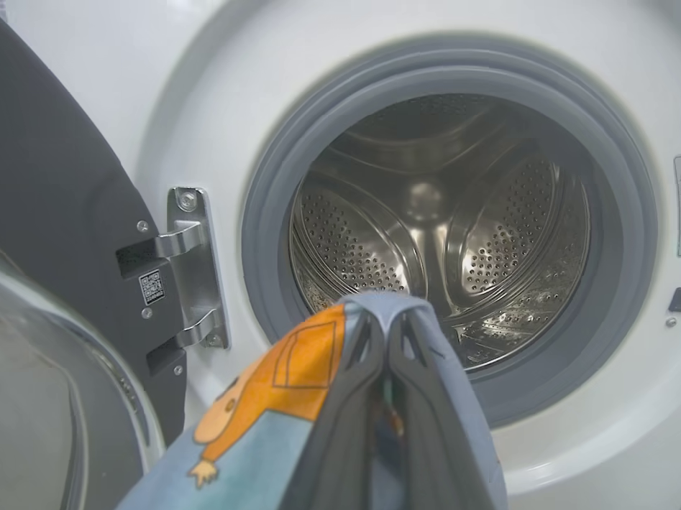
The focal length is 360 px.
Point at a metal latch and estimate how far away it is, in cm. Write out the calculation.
Position in the image: (184, 245)
Endpoints: (175, 187), (200, 343)
Apparent size = √((200 - 175)² + (343 - 187)²) = 158 px
Actual size ≈ 12.0 cm
Depth = focal length × actual size / apparent size = 360 × 12.0 / 158 = 27.3 cm
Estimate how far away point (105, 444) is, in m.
0.192
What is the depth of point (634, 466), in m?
0.342
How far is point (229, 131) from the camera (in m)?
0.243
